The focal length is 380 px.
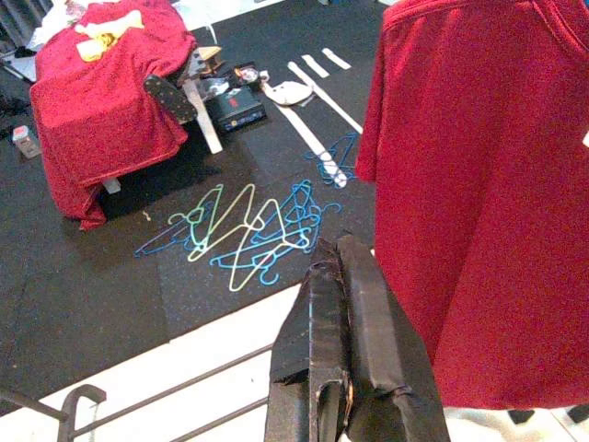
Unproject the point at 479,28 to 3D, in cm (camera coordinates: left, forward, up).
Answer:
(-15.8, 33.2, 17.0)

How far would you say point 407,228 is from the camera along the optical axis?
48.0cm

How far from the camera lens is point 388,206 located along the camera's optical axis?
48.0 cm

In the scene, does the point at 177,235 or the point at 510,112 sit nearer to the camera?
the point at 510,112

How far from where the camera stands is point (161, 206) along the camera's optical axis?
1.387 m

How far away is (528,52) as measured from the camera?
0.325 m

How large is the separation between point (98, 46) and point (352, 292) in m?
1.470

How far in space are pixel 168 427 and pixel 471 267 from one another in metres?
0.766

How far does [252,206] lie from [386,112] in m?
0.918

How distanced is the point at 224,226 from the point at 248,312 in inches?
13.51

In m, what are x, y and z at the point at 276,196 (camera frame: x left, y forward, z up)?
(0.077, 1.308, 0.087)

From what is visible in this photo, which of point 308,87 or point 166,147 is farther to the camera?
point 308,87

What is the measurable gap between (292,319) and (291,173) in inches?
51.77

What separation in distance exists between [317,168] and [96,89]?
2.481ft

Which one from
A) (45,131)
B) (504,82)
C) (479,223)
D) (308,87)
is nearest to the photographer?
(504,82)

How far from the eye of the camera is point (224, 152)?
154.9cm

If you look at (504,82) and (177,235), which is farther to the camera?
(177,235)

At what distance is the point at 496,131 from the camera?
37.2 centimetres

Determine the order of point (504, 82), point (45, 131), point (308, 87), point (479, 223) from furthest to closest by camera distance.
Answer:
point (308, 87)
point (45, 131)
point (479, 223)
point (504, 82)

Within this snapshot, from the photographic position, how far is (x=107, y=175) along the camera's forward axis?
1224 mm

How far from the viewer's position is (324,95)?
171.9cm

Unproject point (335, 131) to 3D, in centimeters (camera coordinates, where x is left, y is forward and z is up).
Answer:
(-14.6, 151.3, 36.2)

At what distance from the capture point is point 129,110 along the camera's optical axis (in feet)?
3.863
